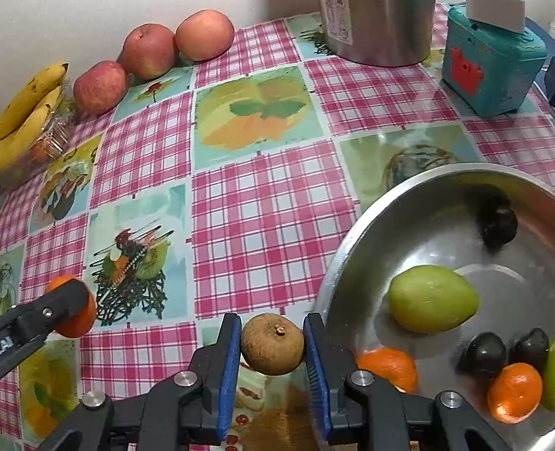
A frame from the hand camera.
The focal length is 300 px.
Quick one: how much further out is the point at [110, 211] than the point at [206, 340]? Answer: 6.9 centimetres
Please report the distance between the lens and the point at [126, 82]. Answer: 33.3 centimetres
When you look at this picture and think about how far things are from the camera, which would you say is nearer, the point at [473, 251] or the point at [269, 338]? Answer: The point at [269, 338]
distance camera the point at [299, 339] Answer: 10.7 centimetres
